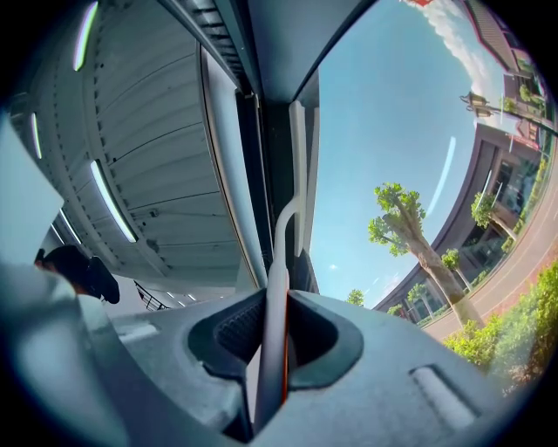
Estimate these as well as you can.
Question: What depth does the camera see the handle located at (275,341) at?
Answer: ~0.07m

Question: Between the handle located at (275,341) and point (196,277), how far is it?
Answer: ~2.69m

Question: What's the z-distance of point (236,250) from the camera?
Answer: ~1.78m

Question: Determine whether point (196,277) or point (227,202) is closer to the camera.
Answer: point (227,202)

Question: Which of these two is further from the camera: point (198,244), point (256,121)?
Answer: point (198,244)

Question: Is point (171,250) farther from the camera than point (193,173), or is it the other way around?
Answer: point (171,250)

Question: How far is point (171,250) away from point (256,121)?
Answer: ~2.37m

Question: Length of the straight line joining point (227,202) and point (198,244)?
Answer: ~1.80m

